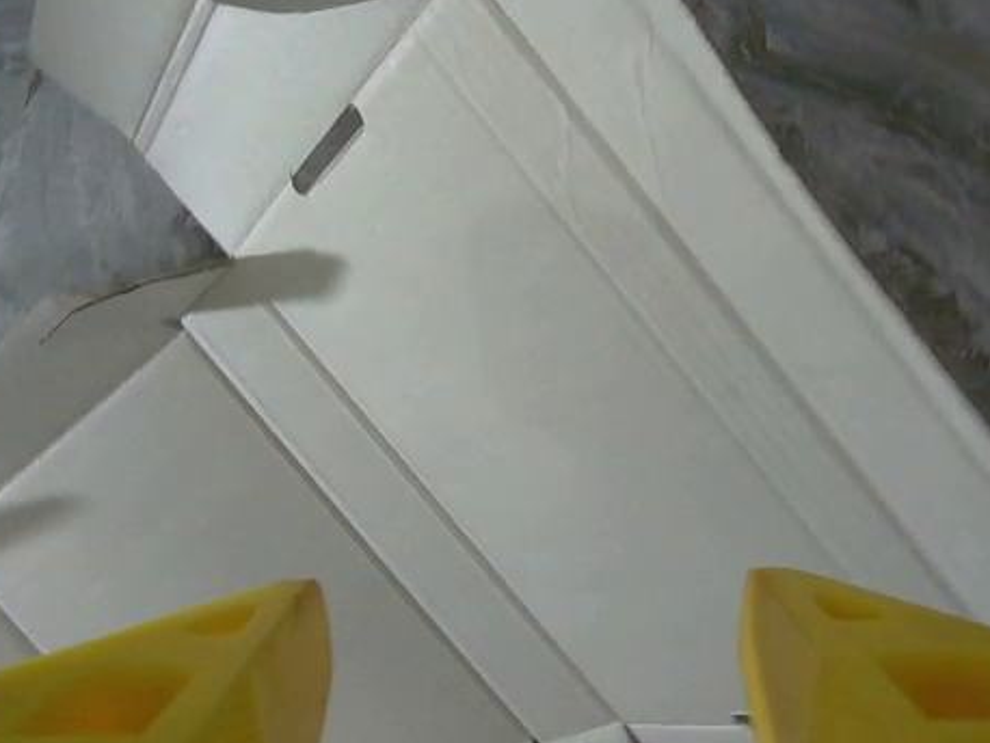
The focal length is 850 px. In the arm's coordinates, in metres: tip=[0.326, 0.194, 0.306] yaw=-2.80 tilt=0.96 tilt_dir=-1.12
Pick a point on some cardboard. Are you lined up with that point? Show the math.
Cardboard: pixel (409, 443)
Where the gripper would land if lowered vertically: (647, 721)
Offset right in the image ≈ -0.059 m
Offset up in the image ≈ 0.072 m
Image right, in the arm's axes = (cos(yaw), sin(yaw)) = (cos(-2.80), sin(-2.80)) = (-0.942, -0.335)
Image up, in the arm's axes = (-sin(yaw), cos(yaw)) = (0.335, -0.942)
Move = offset right · image right + offset up · image up = -0.059 · (-0.942, -0.335) + 0.072 · (0.335, -0.942) = (0.080, -0.048) m
New position = tip + move = (0.326, 0.194) + (0.080, -0.048) = (0.406, 0.146) m
Distance to move = √(0.080² + (-0.048)²) = 0.093 m
Lined up (within 0.02 m)? 0.093 ≥ 0.02, so no
